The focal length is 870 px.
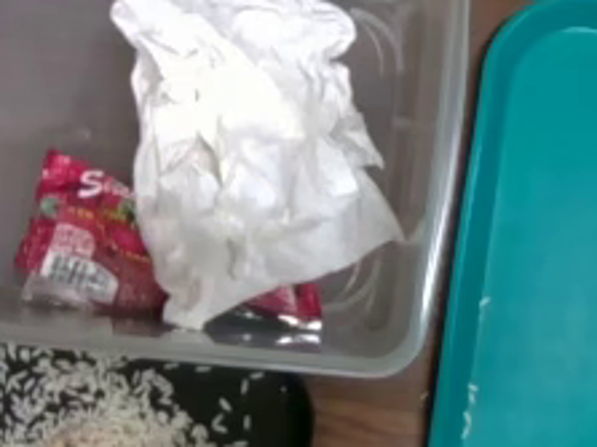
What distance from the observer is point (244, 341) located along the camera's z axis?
38.8 centimetres

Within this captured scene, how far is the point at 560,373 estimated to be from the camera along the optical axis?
40.2 centimetres

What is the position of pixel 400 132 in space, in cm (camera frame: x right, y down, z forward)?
(5.0, -4.3, 41.6)

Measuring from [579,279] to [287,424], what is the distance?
6.11 inches

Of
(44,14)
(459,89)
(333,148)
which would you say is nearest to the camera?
(459,89)

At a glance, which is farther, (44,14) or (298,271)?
(44,14)

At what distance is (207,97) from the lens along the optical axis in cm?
38.3

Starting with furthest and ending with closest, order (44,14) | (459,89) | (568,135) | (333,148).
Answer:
(44,14)
(568,135)
(333,148)
(459,89)

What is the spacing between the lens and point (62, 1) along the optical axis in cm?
44.2

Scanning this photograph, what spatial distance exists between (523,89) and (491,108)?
0.065ft

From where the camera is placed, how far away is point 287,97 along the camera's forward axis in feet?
1.281

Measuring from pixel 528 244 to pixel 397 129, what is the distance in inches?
3.30

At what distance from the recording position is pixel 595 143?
41.0cm

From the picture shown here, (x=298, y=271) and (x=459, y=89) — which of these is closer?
(x=459, y=89)

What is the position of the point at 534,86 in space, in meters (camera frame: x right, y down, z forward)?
(0.115, -0.067, 0.416)

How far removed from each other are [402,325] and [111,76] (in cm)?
18.8

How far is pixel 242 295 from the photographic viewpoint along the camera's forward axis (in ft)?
1.253

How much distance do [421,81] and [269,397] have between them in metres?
0.165

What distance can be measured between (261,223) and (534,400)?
6.05 inches

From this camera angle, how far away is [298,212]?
1.269ft

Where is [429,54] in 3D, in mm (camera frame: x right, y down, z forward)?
(58, -73, 376)

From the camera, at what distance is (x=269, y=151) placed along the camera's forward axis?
0.386 meters

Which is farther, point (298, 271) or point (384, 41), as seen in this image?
point (384, 41)
